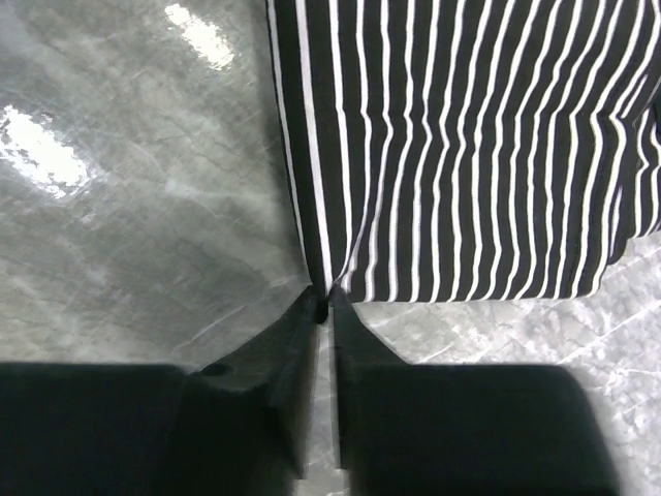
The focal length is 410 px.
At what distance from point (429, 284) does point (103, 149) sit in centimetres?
13.4

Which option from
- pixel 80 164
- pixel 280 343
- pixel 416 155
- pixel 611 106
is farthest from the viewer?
pixel 611 106

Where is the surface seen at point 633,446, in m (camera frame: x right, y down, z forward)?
(0.217, 0.148, 0.295)

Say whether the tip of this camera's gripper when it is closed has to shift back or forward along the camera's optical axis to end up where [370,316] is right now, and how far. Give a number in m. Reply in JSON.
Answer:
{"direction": "forward", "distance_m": 0.032}

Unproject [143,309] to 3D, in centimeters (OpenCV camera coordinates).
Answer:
(-7.0, 2.3, 14.5)

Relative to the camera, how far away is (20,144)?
0.120 m

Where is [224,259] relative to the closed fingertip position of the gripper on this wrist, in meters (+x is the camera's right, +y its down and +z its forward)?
(-0.037, -0.013, 0.002)

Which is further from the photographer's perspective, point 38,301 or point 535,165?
point 535,165

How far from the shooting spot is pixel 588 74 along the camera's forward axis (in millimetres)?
171

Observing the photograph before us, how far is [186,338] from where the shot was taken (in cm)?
15.3

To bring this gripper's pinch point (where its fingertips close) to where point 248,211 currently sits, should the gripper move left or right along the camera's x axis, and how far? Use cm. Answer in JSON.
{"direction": "left", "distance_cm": 2.8}

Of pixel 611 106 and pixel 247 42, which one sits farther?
pixel 611 106

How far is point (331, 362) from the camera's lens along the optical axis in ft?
0.262

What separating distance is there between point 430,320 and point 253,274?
8.9 cm

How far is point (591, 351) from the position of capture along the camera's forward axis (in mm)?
247

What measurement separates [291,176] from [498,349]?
14.8cm

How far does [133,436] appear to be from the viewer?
0.099 feet

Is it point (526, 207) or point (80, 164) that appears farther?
point (526, 207)

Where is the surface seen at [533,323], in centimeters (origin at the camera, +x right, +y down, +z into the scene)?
(10.7, 4.3, 22.2)

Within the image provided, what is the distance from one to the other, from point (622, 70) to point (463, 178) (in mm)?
86

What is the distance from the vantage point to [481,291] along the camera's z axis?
0.190 m

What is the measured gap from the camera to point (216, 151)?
141 millimetres

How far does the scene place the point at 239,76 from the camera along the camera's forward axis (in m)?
0.137

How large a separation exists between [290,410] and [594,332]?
0.245m

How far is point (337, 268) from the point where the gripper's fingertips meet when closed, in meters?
0.014

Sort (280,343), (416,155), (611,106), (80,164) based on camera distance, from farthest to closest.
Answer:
1. (611,106)
2. (416,155)
3. (80,164)
4. (280,343)

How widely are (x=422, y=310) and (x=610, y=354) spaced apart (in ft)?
0.505
